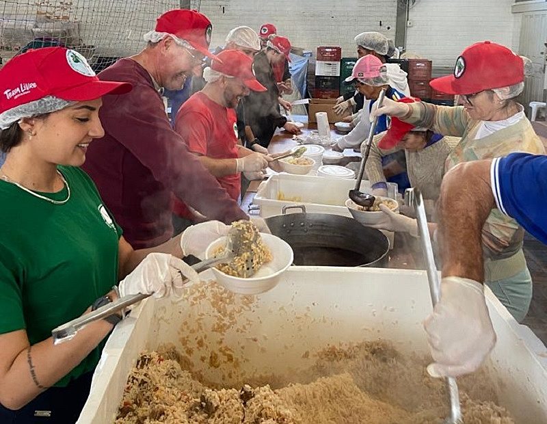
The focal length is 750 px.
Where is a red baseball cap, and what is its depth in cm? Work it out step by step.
Position in the image: (482, 70)
Edge pixels: (430, 85), (521, 59)
Size in the image = sqrt((521 - 430)^2 + (85 - 59)^2) = 95 px
Real size: about 26.2 cm
Depth = focal length * real size / size in the image = 750 * 26.2 / 95 = 206.8 cm
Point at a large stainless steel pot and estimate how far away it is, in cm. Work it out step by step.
Position in the image: (329, 239)
Edge pixels: (267, 223), (387, 253)
Size in the image = sqrt((387 - 267)^2 + (253 - 223)^2) = 124 px
Real size: about 35.4 cm
Depth = focal length * real size / size in the image = 750 * 35.4 / 124 = 214.1 cm
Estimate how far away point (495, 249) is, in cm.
202.7
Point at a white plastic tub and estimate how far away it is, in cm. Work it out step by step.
Position in the image: (309, 194)
Edge pixels: (254, 197), (396, 191)
Size in the image = sqrt((396 - 254)^2 + (197 - 191)^2) = 142 px
Real size: about 50.0 cm
Depth = focal length * real size / size in the image = 750 * 50.0 / 142 = 264.1 cm
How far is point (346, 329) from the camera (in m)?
1.824
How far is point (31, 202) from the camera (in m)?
1.556
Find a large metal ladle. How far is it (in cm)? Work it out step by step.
Position in the image: (356, 193)
Edge pixels: (359, 205), (383, 89)
Size in the image = sqrt((383 - 359)^2 + (205 - 89)^2) = 118 px
Real size: about 36.5 cm
Depth = focal length * real size / size in the image = 750 * 36.5 / 118 = 232.0 cm
